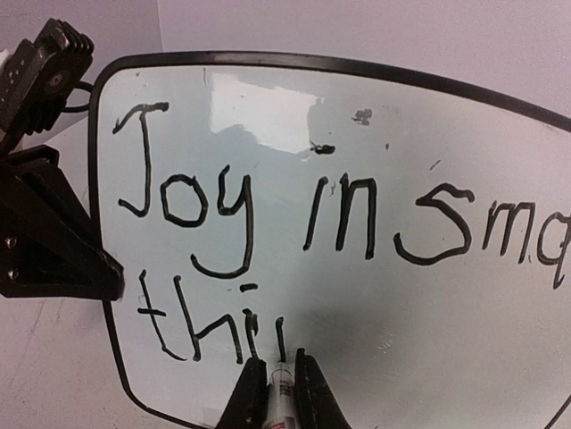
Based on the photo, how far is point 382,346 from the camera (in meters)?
0.117

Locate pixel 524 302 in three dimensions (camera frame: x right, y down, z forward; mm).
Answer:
(107, 38, 100)

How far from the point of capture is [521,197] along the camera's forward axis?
0.298 ft

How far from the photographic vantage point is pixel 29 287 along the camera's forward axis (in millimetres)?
124

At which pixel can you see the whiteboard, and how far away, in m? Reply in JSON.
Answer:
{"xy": [401, 340], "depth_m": 0.115}

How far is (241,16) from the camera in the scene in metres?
0.507

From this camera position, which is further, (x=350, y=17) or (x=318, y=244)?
(x=350, y=17)

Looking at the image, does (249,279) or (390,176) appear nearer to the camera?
(390,176)

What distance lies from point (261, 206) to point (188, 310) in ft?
0.199

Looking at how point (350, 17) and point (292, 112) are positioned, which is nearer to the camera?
point (292, 112)

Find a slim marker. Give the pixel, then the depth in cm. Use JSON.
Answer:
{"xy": [278, 397], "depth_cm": 7.0}

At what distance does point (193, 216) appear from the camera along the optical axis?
0.384 feet

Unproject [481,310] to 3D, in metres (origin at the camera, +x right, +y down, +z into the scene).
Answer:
(0.085, 0.040, 0.105)

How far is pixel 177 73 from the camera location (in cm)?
10.3

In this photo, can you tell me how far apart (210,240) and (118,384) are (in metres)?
0.182

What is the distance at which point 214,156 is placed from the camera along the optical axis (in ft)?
0.358

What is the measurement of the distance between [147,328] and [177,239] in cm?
5.6

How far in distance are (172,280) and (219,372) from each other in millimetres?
54

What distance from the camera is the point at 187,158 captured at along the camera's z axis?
0.111 metres
